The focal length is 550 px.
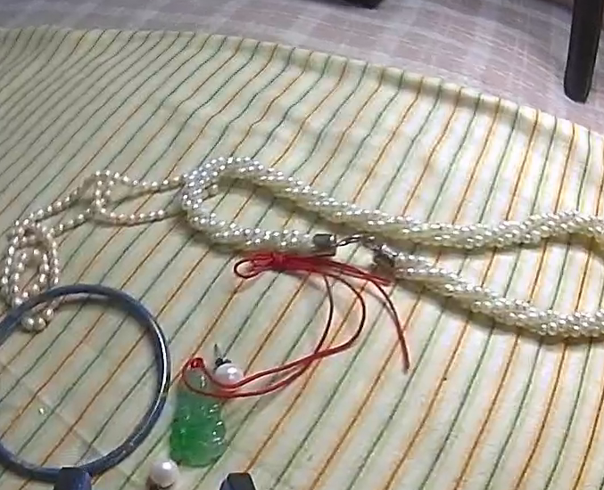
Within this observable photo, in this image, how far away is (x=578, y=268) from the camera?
0.641ft

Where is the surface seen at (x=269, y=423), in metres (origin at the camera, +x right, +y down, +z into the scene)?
(-0.008, 0.053, 0.157)

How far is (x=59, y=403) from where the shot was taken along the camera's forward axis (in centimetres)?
16.0

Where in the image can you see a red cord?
(337, 291)

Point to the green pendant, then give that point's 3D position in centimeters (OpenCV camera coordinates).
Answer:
(199, 425), at (-2.9, 5.3, 15.3)

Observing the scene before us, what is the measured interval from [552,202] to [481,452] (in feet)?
0.369

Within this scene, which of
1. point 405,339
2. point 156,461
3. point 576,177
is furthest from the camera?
point 576,177

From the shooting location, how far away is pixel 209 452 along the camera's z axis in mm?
149

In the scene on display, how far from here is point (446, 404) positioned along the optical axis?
0.161m

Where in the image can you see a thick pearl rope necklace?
(453, 247)

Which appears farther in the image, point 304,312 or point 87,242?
point 87,242

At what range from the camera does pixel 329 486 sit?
0.145 meters

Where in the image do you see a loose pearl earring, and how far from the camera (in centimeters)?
[162,474], 14.2 centimeters

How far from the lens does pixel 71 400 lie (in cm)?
16.1

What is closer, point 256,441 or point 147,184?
point 256,441

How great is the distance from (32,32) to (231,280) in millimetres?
232

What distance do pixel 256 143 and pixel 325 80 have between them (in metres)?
0.057

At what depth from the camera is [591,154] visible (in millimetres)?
229

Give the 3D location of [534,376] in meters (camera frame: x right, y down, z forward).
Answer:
(0.079, 0.039, 0.168)

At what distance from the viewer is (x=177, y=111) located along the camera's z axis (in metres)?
0.247

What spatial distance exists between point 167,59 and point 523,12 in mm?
236
